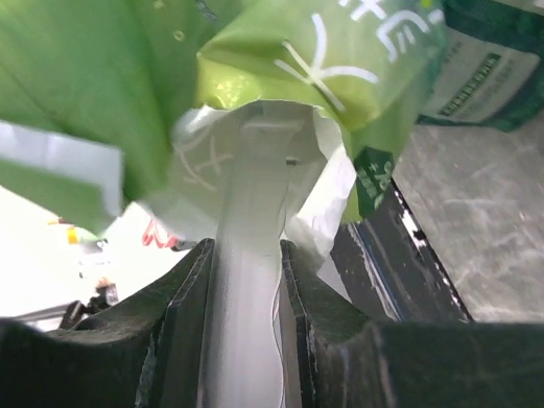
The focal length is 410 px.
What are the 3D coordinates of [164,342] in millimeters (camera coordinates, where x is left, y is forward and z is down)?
(18, 70, 24)

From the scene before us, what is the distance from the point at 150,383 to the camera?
0.203ft

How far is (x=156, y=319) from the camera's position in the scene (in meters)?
0.076

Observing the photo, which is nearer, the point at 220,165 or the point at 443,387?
the point at 443,387

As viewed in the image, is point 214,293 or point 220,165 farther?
point 220,165

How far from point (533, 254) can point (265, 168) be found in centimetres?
16.8

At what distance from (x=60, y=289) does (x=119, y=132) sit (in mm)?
2898

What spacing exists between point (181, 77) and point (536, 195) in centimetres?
19.4

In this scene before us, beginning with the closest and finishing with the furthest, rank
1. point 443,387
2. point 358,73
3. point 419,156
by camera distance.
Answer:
point 443,387 → point 358,73 → point 419,156

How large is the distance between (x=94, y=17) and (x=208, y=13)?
5.3 centimetres

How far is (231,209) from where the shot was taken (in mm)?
147

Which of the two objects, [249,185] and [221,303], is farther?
[249,185]

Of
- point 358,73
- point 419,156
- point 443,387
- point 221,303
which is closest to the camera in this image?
point 443,387

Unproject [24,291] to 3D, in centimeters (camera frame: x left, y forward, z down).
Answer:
(158.3, 257.5, 56.2)

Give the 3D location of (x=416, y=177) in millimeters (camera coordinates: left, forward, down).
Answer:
(-105, 301, -19)

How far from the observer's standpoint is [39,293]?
260.1cm

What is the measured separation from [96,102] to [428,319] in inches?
10.74

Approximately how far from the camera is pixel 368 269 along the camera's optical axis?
0.362 meters

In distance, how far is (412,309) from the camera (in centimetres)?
31.9

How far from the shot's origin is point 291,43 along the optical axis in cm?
14.6

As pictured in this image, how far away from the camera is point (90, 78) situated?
131 millimetres

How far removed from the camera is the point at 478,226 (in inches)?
10.16

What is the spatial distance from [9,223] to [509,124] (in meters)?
3.055
